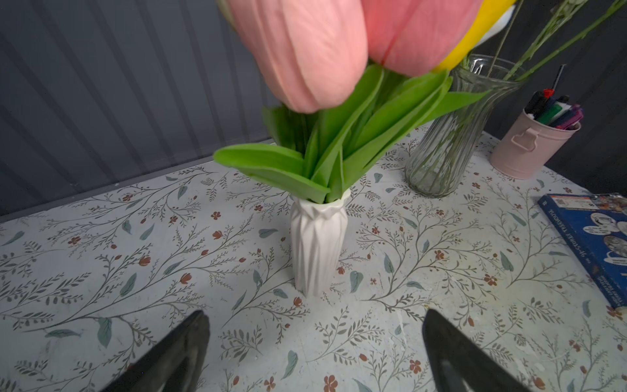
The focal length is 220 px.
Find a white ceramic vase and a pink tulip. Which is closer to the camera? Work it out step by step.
White ceramic vase: pixel (318, 221), depth ≈ 19.6 cm
Pink tulip: pixel (305, 40), depth ≈ 5.9 cm
Depths: 5.9 < 19.6
Answer: pink tulip
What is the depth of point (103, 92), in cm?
35.7
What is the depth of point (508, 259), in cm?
35.5
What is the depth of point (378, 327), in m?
0.285
